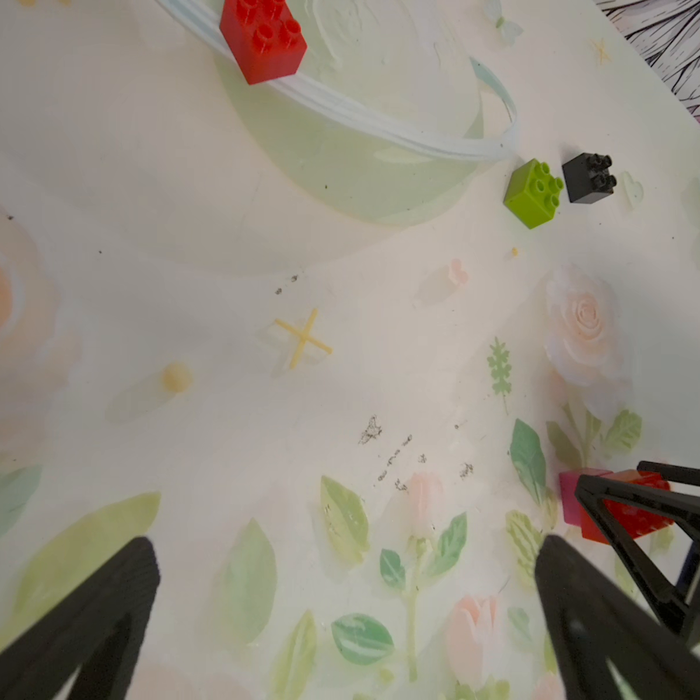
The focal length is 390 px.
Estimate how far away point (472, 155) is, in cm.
28.4
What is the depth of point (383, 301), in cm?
22.9
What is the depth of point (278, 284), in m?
0.201
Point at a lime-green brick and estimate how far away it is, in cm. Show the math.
Pixel: (531, 198)
Endpoints: (514, 172), (554, 213)
Size in pixels = sqrt((554 - 514)**2 + (213 - 172)**2) = 57 px
Real size ~ 4.1 cm
Depth = focal length * real size / size in pixels = 390 * 4.1 / 57 = 28.1 cm
